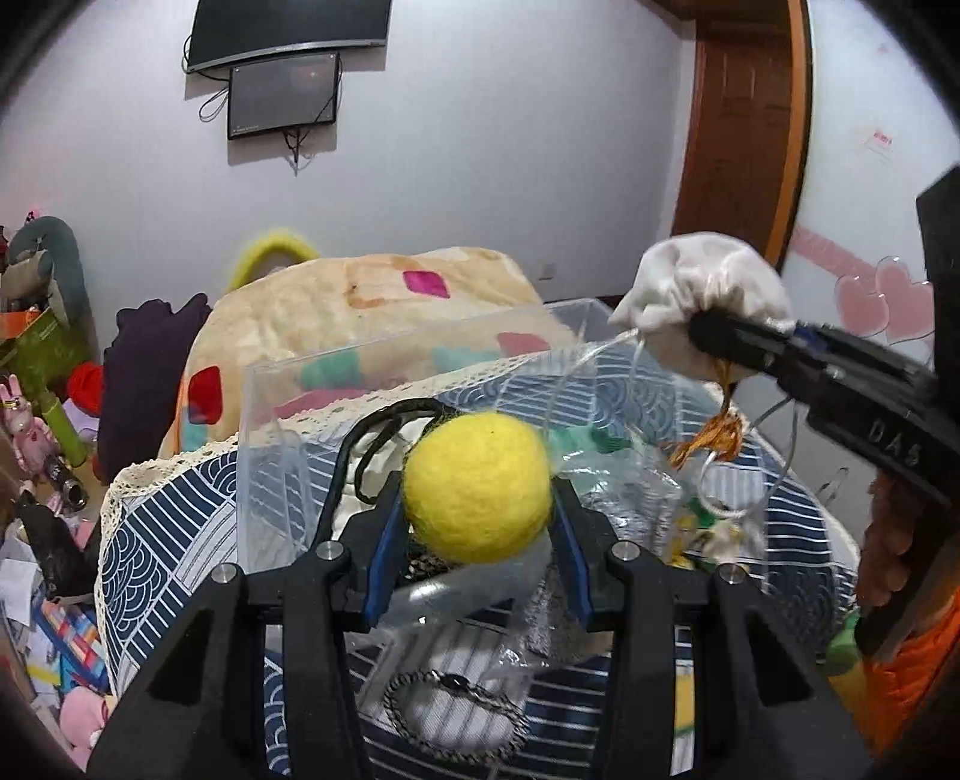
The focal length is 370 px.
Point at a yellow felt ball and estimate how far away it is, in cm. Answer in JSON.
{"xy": [478, 499], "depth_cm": 9.0}
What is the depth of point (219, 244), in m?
1.050
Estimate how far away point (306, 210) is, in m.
1.152
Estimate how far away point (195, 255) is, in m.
1.017
